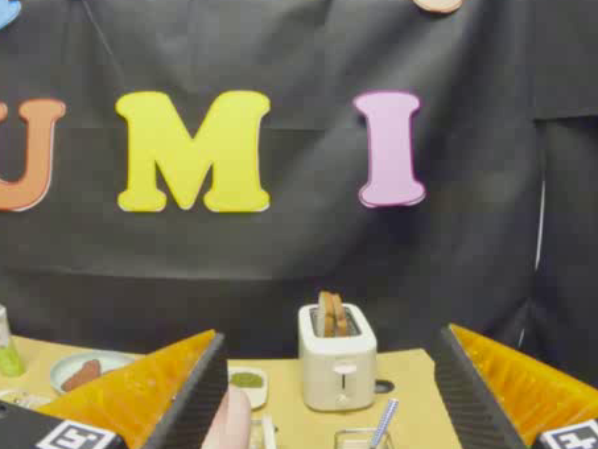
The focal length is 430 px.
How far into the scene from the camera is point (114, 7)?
0.806 metres

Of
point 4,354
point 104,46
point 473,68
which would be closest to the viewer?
point 4,354

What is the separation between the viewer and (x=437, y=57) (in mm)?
902

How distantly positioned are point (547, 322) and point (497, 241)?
287 millimetres

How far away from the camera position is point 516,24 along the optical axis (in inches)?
35.39

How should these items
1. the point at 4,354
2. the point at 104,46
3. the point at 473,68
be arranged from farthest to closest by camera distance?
the point at 473,68, the point at 104,46, the point at 4,354

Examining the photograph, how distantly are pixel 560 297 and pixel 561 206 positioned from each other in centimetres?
26.0

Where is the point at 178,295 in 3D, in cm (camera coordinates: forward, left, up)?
(94.5, 27.7, -19.1)

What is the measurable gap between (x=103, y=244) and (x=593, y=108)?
115.8 centimetres

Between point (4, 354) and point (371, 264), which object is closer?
point (4, 354)

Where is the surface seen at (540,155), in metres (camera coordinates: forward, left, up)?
(0.963, -0.624, 0.191)

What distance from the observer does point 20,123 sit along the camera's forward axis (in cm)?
83.1

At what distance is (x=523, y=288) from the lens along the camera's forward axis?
1017mm

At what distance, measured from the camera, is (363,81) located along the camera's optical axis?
912 millimetres

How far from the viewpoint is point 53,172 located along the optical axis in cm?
86.7

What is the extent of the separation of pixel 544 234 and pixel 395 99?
54.9cm

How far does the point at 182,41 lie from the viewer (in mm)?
844

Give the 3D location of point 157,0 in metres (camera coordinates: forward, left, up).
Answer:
(0.817, 0.344, 0.576)

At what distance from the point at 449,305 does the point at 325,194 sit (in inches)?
17.79

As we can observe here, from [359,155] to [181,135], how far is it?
401 mm

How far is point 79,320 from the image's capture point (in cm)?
92.6

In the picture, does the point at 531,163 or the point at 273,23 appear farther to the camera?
the point at 531,163
